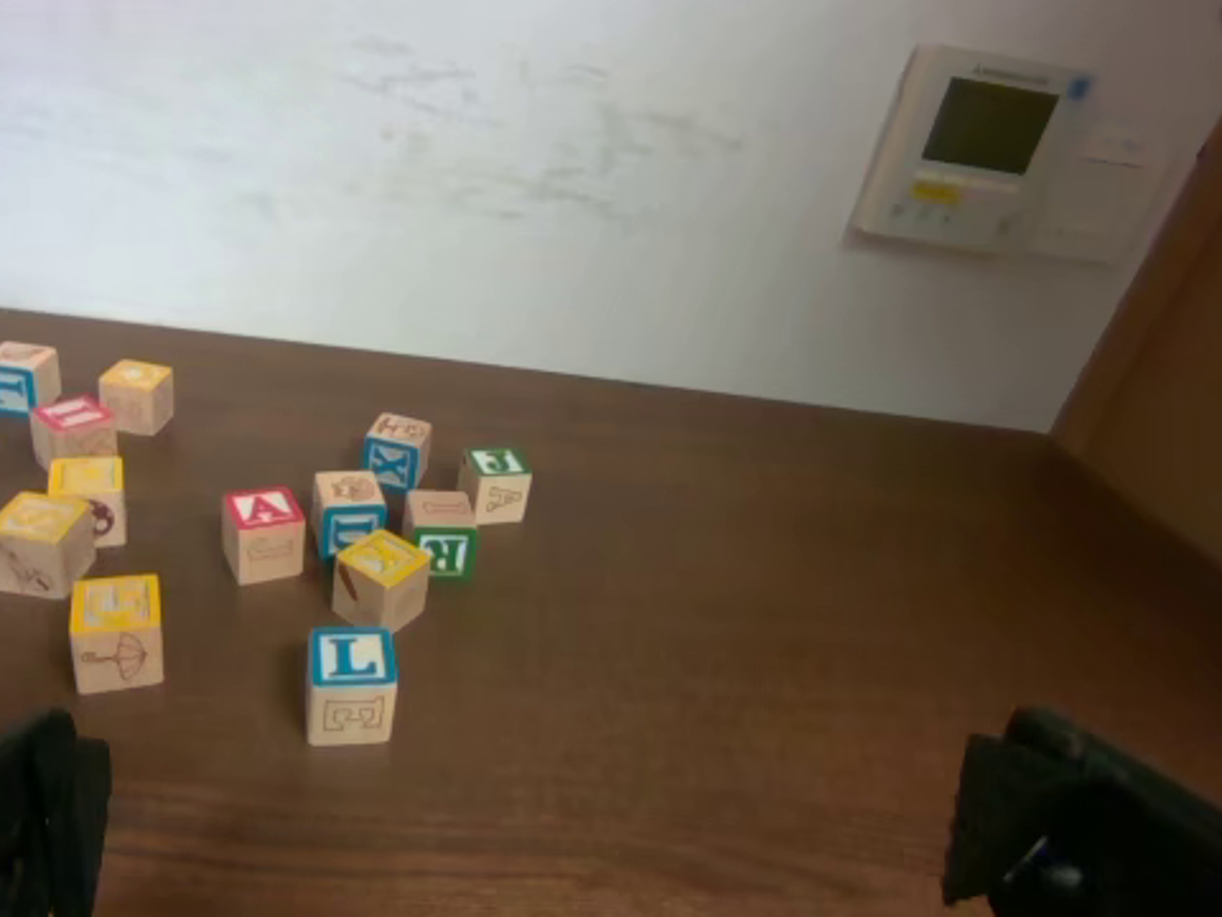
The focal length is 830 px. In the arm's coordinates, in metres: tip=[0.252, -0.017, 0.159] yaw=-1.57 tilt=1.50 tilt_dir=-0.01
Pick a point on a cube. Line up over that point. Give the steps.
Cube: at (263, 536)
Going straight down, the gripper lands: below the image
Error right in the image ≈ -0.082 m
Error up in the image ≈ 0.237 m
Image right, in the arm's axes = (cos(yaw), sin(yaw)) = (cos(-1.57), sin(-1.57)) = (0.001, -1.000)
Image up, in the arm's axes = (-sin(yaw), cos(yaw)) = (1.000, 0.001)
Move = error right × image right + error up × image up = -0.082 × (0.001, -1.000) + 0.237 × (1.000, 0.001) = (0.237, 0.082) m
New position = tip + move = (0.252, -0.017) + (0.237, 0.082) = (0.489, 0.065) m
Length of the move = √(0.237² + 0.082²) = 0.251 m
Lined up before the move (within 0.02 m)? 0.251 ≥ 0.02, so no
